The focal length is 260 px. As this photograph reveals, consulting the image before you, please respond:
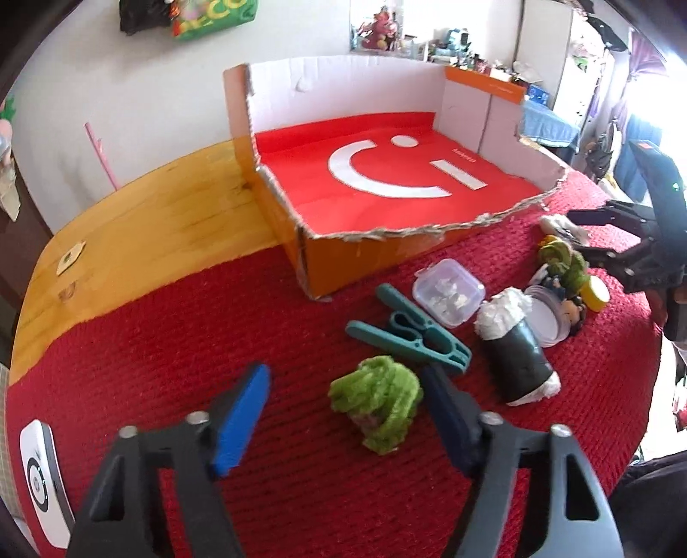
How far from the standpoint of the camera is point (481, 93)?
211mm

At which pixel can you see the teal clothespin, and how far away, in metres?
(406,337), 0.120 metres

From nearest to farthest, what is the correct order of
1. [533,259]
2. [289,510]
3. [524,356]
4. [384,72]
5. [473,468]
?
[473,468], [289,510], [524,356], [533,259], [384,72]

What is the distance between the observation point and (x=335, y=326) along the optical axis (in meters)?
0.131

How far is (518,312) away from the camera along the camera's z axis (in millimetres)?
112

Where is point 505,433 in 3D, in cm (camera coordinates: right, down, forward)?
(4.9, 4.1, 6.1)

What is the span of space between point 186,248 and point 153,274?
32mm

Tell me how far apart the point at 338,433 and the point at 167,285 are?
0.452 feet

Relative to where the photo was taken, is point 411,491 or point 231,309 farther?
point 231,309

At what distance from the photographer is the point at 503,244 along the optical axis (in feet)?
0.556

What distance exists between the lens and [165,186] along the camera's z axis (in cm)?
23.2

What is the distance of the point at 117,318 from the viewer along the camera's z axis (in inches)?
5.10

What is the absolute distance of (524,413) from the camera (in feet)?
0.332

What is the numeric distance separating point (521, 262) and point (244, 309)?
0.188 meters

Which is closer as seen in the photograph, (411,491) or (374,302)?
(411,491)

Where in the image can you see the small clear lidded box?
(449, 294)

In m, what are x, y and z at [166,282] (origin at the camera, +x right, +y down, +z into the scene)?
(-0.121, -0.011, 0.151)

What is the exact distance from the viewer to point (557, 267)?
0.137 metres

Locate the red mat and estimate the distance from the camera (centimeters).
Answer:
[172, 344], 12.2 centimeters

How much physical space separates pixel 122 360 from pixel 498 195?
322 millimetres
